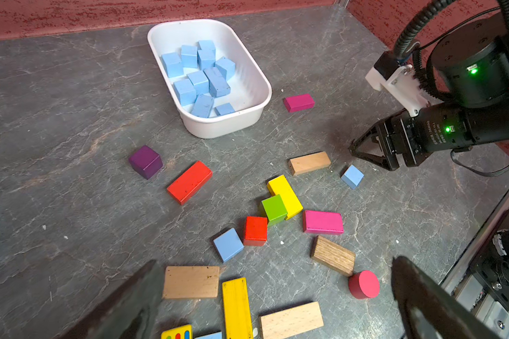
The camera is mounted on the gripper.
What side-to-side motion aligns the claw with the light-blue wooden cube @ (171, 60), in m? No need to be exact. 0.20 metres left to line up with the light-blue wooden cube @ (171, 60).
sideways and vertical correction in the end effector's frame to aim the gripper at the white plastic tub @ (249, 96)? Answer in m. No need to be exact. In the gripper's own frame, pointing the fingers straight at the white plastic tub @ (249, 96) calls for a shift of 0.06 metres left and 0.06 metres down.
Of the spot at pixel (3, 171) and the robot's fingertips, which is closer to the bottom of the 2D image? The robot's fingertips are closer to the bottom edge than the spot at pixel (3, 171).
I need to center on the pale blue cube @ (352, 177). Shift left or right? It's right for the pale blue cube @ (352, 177).
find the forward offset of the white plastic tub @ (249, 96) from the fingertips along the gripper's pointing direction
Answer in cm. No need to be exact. About 40 centimetres.
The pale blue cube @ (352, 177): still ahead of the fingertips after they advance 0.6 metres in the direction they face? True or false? false
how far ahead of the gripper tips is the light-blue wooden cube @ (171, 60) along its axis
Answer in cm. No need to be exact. Estimated 40 centimetres.
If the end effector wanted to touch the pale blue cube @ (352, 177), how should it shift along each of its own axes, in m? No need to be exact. The TCP reaches the pale blue cube @ (352, 177) after a tool-frame translation of 0.13 metres right, 0.16 metres down and 0.28 metres forward.
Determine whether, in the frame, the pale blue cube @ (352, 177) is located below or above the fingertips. The pale blue cube @ (352, 177) appears above the fingertips in the frame.
